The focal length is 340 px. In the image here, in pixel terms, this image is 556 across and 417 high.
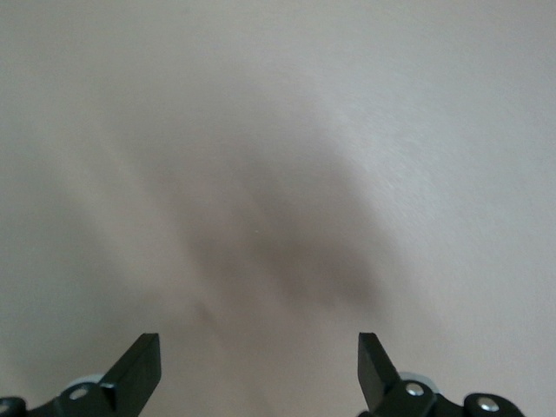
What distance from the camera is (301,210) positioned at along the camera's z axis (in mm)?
198

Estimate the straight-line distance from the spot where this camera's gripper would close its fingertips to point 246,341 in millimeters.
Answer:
56

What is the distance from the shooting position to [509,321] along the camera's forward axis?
0.191m

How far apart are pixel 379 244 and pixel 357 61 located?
0.333 ft

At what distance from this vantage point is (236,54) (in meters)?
0.185

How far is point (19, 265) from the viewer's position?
22.0cm

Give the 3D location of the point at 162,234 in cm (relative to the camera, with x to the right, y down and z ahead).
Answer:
(-7.4, 1.4, 21.1)

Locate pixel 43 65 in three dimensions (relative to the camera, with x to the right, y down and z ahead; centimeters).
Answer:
(-13.9, -8.6, 19.5)

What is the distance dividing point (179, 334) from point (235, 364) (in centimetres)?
4.1

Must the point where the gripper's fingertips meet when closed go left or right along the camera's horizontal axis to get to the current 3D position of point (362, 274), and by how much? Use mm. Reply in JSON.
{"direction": "right", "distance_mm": 59}

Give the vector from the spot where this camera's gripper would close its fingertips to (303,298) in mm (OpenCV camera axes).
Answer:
(24, -9, 43)

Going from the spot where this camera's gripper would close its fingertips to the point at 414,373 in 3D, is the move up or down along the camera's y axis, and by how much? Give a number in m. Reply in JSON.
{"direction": "down", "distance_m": 0.032}

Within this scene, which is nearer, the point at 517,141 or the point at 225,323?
the point at 517,141

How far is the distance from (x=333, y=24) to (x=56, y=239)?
21.3 cm

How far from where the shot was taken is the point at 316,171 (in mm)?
192

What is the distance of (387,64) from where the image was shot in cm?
17.6

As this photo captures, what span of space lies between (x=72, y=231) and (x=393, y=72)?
0.215m

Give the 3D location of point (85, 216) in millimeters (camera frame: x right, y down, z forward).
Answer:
(-125, 3, 214)

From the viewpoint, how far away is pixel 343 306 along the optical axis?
0.670 feet

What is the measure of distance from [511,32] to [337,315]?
177mm

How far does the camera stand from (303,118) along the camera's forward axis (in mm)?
187

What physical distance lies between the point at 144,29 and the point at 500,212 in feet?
0.727

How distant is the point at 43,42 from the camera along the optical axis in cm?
19.2
